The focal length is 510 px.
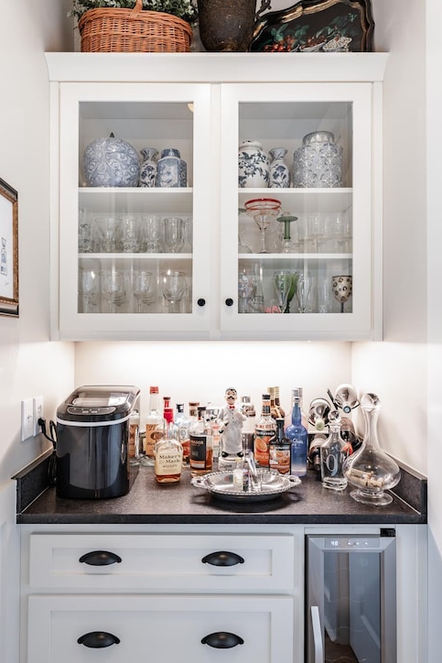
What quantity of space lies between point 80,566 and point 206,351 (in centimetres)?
96

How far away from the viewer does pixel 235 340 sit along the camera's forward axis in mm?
1728

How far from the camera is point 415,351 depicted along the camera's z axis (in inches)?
57.8

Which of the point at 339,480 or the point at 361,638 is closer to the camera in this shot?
the point at 361,638

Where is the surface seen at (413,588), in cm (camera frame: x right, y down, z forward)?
(52, 69, 136)

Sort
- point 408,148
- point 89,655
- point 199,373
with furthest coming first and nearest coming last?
1. point 199,373
2. point 408,148
3. point 89,655

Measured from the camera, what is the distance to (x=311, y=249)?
178cm

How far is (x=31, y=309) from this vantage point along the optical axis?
4.95 ft

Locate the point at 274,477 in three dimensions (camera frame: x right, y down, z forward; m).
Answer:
(0.17, 0.46, 1.60)

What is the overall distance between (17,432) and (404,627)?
3.87 feet

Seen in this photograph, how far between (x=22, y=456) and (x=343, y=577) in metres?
0.96

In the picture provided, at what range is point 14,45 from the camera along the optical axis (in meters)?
1.38

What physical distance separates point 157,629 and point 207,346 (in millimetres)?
1040

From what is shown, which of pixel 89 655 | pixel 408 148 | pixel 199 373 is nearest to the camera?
pixel 89 655

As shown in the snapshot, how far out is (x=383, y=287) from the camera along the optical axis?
1.73 m

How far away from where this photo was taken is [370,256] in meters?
1.74

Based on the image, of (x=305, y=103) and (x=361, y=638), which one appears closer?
(x=361, y=638)

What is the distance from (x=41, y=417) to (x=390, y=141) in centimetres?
142

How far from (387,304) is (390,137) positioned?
530mm

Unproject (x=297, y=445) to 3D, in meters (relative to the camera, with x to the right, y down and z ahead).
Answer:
(0.26, 0.39, 1.74)

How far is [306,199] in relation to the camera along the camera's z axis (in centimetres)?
178

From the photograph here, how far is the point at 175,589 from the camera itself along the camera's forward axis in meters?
1.33
